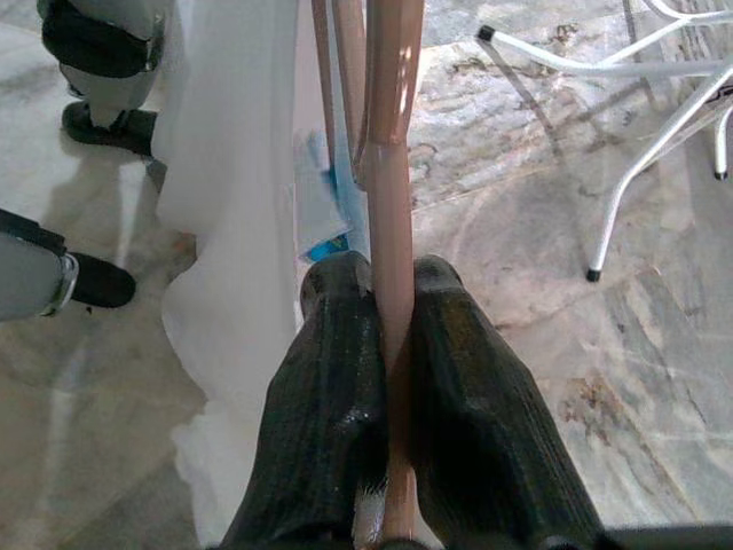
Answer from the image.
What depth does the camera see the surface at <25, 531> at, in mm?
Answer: 676
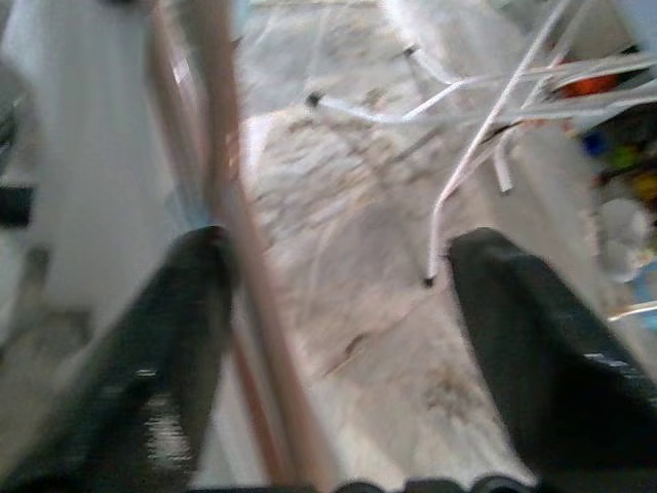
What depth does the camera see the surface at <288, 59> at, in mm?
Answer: 1137
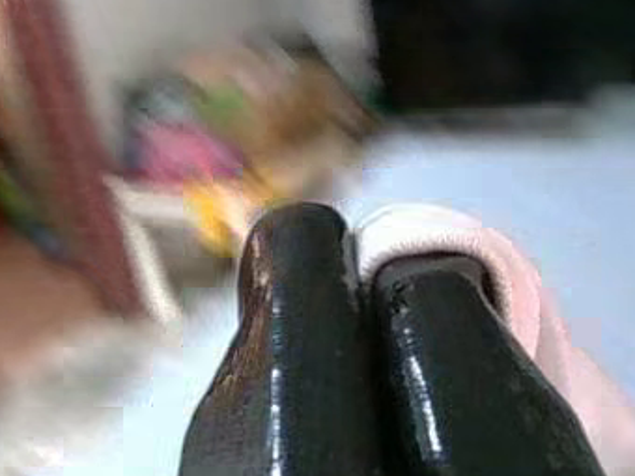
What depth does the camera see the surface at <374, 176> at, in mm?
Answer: 804
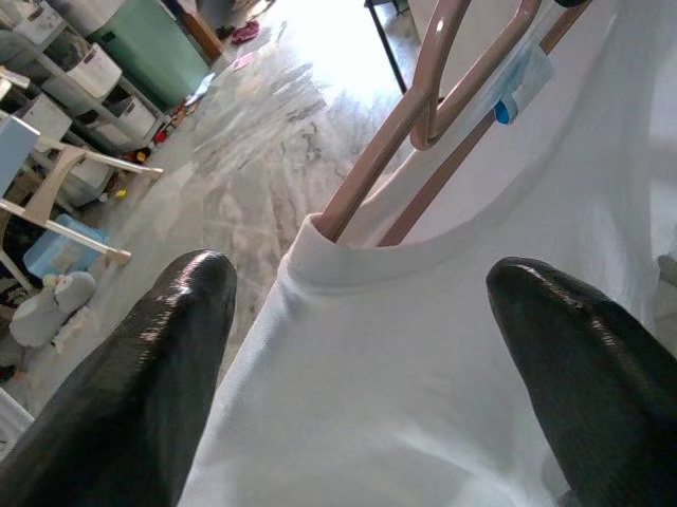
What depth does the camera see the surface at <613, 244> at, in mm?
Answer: 358
